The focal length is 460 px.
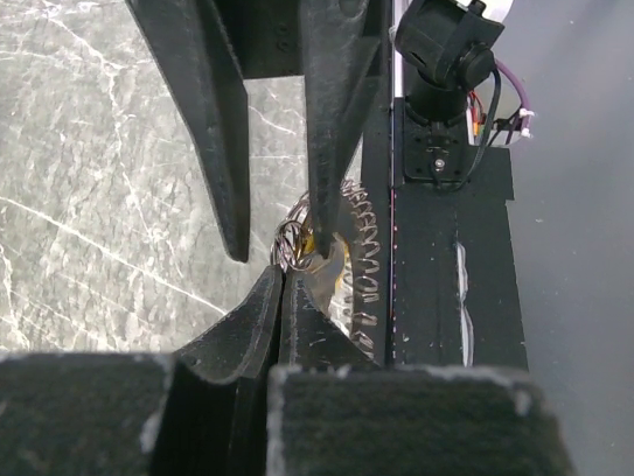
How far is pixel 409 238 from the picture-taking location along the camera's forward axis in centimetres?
45.9

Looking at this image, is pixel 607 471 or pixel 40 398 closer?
pixel 40 398

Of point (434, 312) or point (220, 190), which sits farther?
point (434, 312)

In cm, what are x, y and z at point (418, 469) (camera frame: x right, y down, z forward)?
(0.7, 1.5, 3.0)

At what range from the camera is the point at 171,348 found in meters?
0.42

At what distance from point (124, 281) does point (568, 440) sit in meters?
0.42

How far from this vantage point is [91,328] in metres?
0.43

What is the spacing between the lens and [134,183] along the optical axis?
49.9cm

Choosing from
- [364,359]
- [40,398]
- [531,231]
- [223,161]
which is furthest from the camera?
[531,231]

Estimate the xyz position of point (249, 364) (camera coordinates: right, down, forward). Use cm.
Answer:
(-1.1, 2.1, 7.6)

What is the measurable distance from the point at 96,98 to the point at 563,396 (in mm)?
595

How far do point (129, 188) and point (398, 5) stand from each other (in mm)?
429

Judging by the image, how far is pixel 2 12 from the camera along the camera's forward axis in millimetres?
633

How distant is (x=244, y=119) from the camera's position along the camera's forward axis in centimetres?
16.8

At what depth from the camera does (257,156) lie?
1.670 feet

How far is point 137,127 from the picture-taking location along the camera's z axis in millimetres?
533

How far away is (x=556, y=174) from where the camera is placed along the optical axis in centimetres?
48.4

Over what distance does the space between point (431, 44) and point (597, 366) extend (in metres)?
0.32

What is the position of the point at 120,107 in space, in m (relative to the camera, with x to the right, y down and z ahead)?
(-0.240, -0.159, 0.547)

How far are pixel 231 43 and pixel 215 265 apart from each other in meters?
0.31

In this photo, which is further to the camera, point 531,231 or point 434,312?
point 531,231

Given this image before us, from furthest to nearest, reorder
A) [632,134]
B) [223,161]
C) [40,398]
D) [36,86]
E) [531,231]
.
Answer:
[36,86], [632,134], [531,231], [223,161], [40,398]

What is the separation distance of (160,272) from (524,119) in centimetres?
42.8
